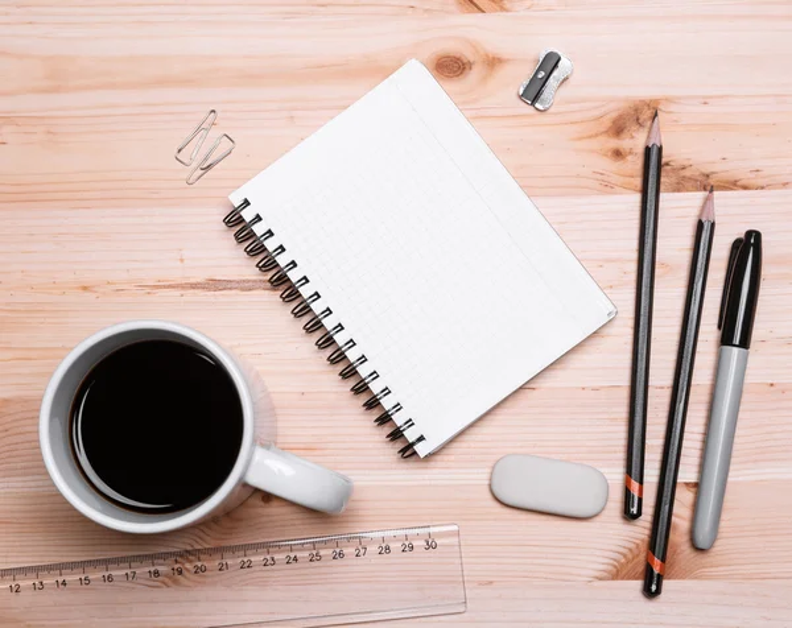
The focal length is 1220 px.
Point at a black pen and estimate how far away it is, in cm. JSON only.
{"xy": [727, 384], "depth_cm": 52.1}
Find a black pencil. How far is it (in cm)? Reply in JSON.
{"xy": [680, 403], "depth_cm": 52.3}
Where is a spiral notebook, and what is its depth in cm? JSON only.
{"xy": [416, 261], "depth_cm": 52.9}
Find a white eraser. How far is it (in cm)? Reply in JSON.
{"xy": [549, 486], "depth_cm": 52.4}
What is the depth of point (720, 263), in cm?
53.3
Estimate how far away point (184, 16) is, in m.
0.54
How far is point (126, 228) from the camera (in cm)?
53.7
